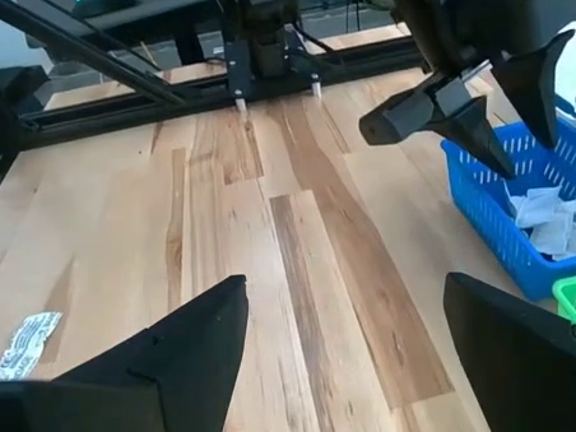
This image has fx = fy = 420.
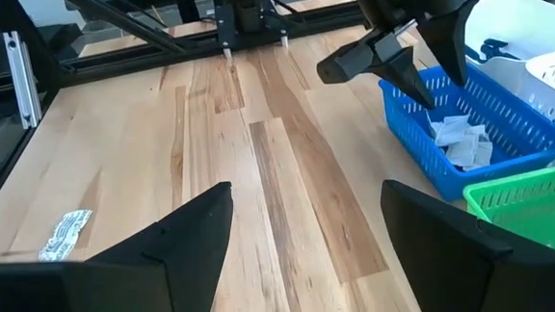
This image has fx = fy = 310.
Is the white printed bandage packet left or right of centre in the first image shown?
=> Left
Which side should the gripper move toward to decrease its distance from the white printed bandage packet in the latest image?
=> Left
